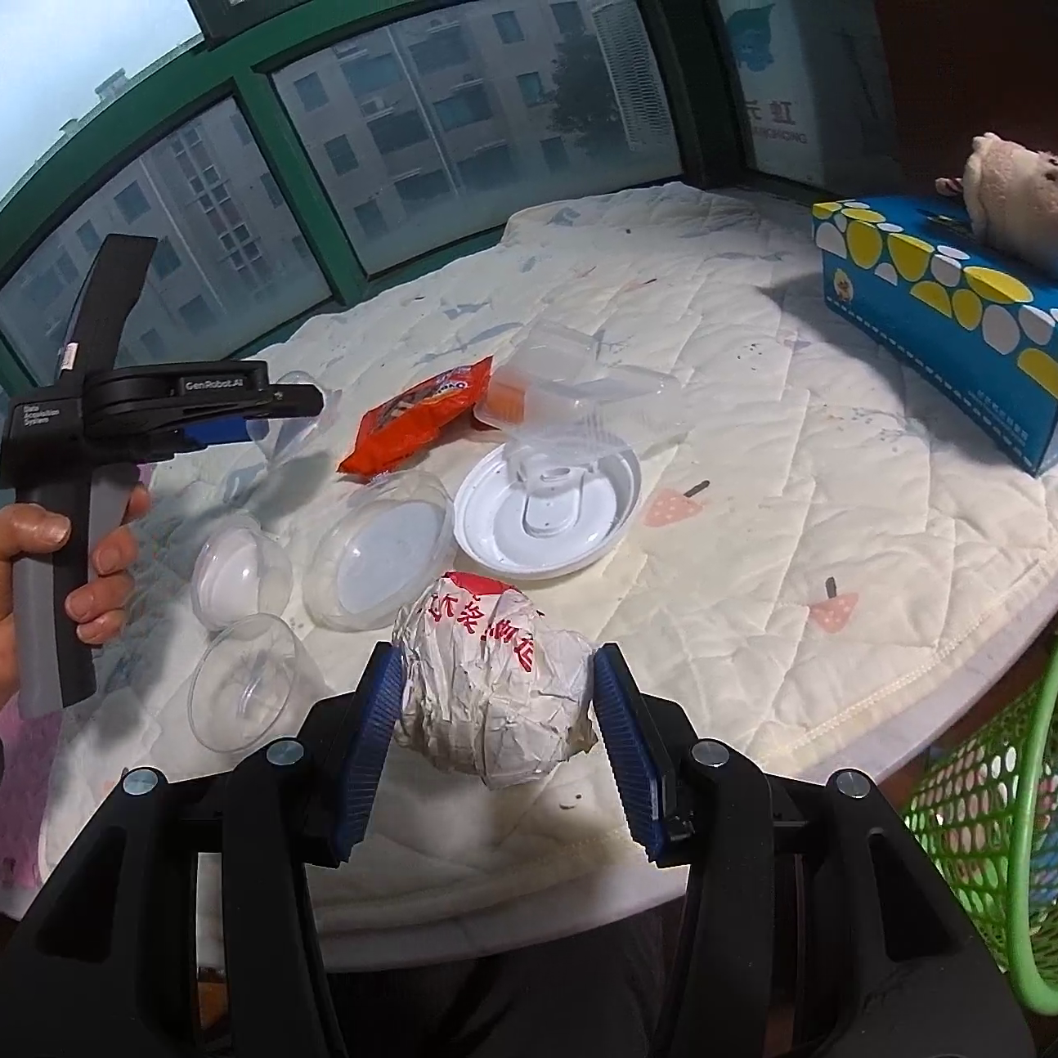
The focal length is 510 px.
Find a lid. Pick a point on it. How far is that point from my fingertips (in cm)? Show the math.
Where the fingertips would meet: pixel (500, 667), depth ≈ 12.9 cm
Lid: pixel (390, 544), depth ≈ 28.1 cm
Ahead = object depth - fingertip depth = 28.1 - 12.9 = 15.2 cm
Right of the fingertips ≈ -6.1 cm
Down from the fingertips ≈ -2.7 cm
Distance = √(ahead² + right² + down²) = √(15.2² + (-6.1)² + (-2.7)²) = 16.6 cm
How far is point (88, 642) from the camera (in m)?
0.162
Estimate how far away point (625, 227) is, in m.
0.534
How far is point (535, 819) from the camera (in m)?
0.156
